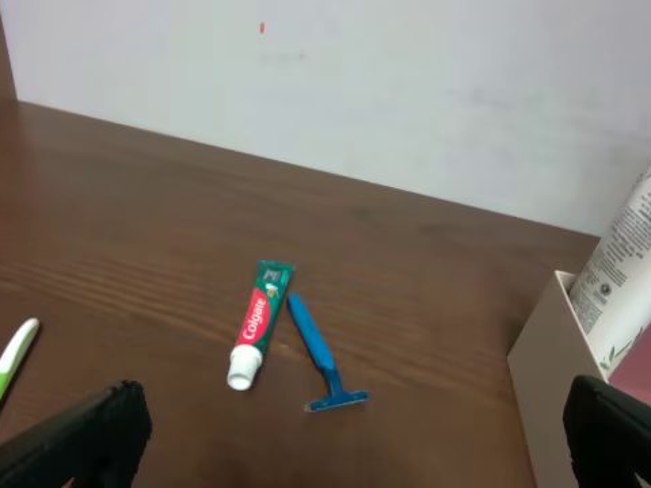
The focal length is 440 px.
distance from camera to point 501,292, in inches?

approx. 17.4 in

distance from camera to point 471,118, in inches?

approx. 21.6 in

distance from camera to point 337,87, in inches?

approx. 22.2 in

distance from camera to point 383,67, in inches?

approx. 21.3 in

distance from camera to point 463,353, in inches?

approx. 14.1 in

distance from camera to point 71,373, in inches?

approx. 11.3 in

